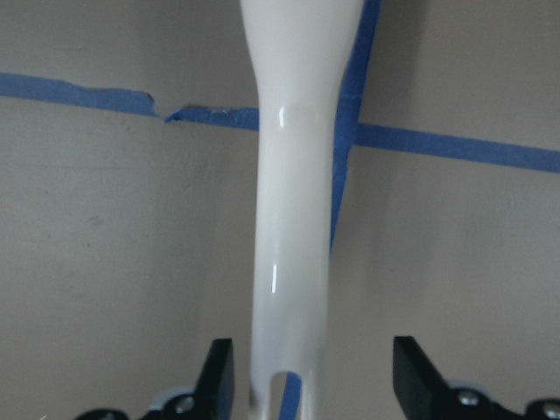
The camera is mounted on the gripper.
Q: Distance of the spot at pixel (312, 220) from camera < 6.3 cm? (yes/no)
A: No.
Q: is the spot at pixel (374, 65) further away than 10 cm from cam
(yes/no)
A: Yes.
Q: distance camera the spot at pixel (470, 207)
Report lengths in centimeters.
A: About 18.9 cm.
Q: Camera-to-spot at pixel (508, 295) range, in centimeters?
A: About 20.6 cm.
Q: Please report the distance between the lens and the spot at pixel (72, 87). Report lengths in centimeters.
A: About 17.3 cm.
